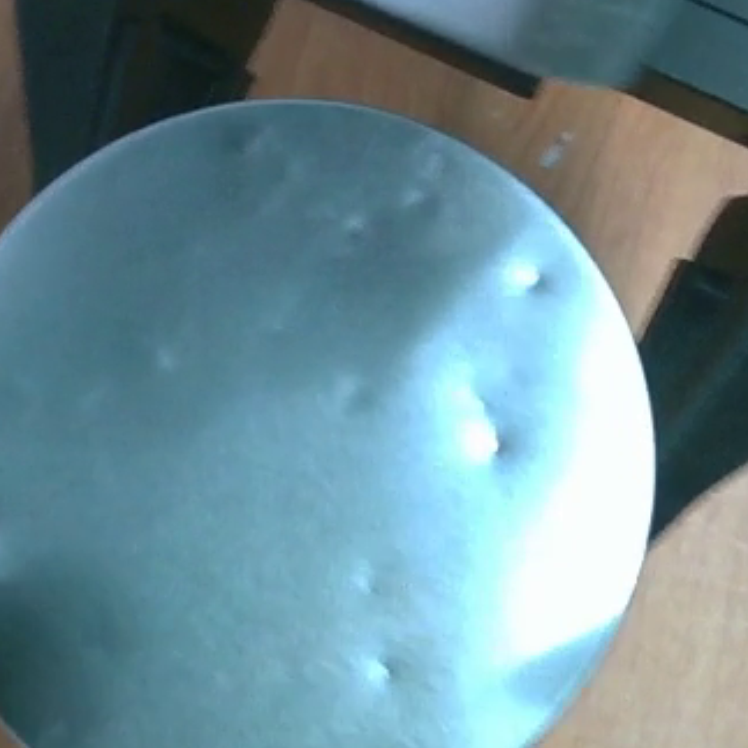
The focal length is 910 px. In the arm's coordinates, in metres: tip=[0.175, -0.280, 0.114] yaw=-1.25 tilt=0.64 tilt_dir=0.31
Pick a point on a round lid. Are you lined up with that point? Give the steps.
Round lid: at (283, 457)
Going straight down, the gripper lands at: (394, 646)
Gap right in the image ≈ -0.012 m
Gap up in the image ≈ 0.020 m
Image right, in the arm's axes = (cos(yaw), sin(yaw)) = (cos(-1.25), sin(-1.25)) = (0.315, -0.949)
Image up, in the arm's axes = (-sin(yaw), cos(yaw)) = (0.949, 0.315)
Move = gap right · image right + gap up · image up = -0.012 · (0.315, -0.949) + 0.020 · (0.949, 0.315) = (0.015, 0.018) m
Target = tip + move = (0.175, -0.280) + (0.015, 0.018) = (0.190, -0.262) m
Length of the move = √(0.015² + 0.018²) = 0.023 m
Lined up (within 0.02 m)? 0.023 ≥ 0.02, so no
